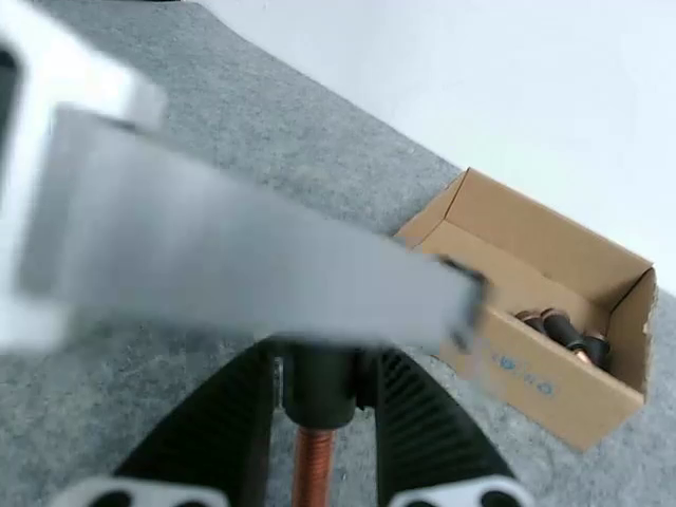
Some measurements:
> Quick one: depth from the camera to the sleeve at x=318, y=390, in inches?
roughly 4.6 inches
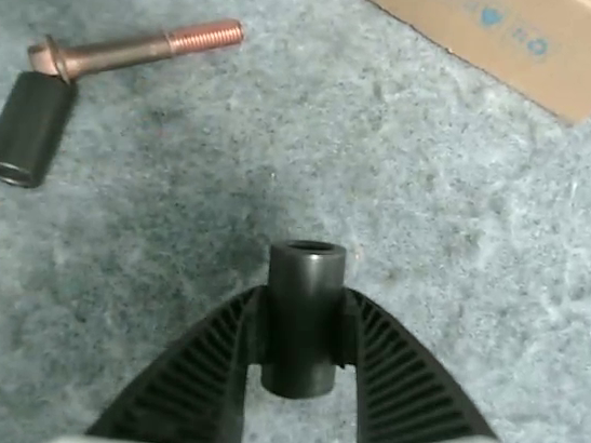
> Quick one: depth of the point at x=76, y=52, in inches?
roughly 6.6 inches
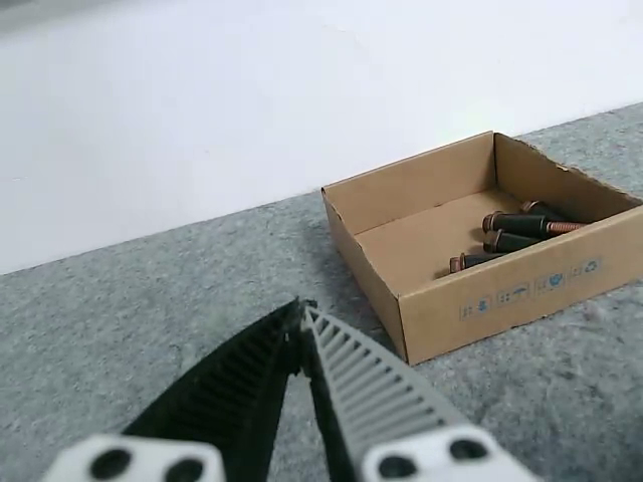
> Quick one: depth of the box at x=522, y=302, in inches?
roughly 9.8 inches
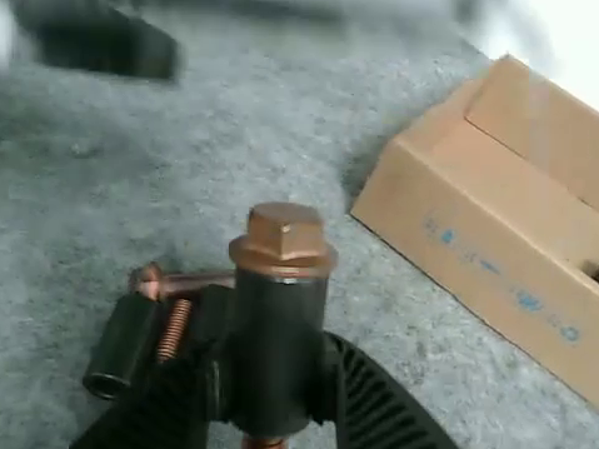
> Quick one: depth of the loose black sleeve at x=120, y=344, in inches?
roughly 7.4 inches
